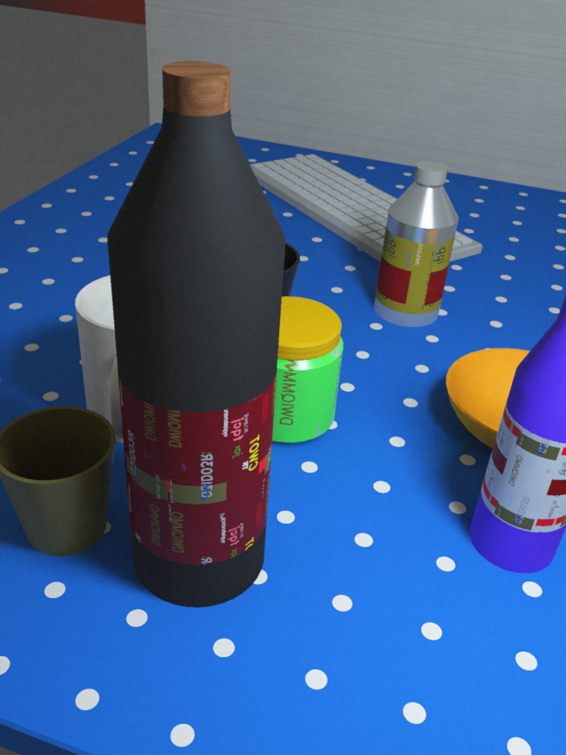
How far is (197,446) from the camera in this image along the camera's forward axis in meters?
0.394

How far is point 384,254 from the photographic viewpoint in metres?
0.752

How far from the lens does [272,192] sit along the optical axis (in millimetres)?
1041

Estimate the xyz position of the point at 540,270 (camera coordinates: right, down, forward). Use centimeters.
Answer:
(30.8, -12.7, 89.5)

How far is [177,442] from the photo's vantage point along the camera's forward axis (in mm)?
393

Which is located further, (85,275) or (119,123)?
(119,123)

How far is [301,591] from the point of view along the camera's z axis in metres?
0.485

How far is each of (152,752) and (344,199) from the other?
76.0 centimetres

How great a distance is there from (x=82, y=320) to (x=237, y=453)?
20.3 centimetres

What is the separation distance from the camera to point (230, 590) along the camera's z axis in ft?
1.545

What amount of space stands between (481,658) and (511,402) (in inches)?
6.14

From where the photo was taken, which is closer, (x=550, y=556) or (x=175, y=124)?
(x=175, y=124)

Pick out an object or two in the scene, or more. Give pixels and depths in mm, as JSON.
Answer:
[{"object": "cup", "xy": [54, 456], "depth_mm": 517}]

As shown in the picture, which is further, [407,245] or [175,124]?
[407,245]

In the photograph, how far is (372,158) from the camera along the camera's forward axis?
118.9cm

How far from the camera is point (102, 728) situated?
1.321ft

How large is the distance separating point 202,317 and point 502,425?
226 millimetres

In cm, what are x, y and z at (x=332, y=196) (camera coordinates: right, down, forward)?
(6.6, -24.4, 100.7)
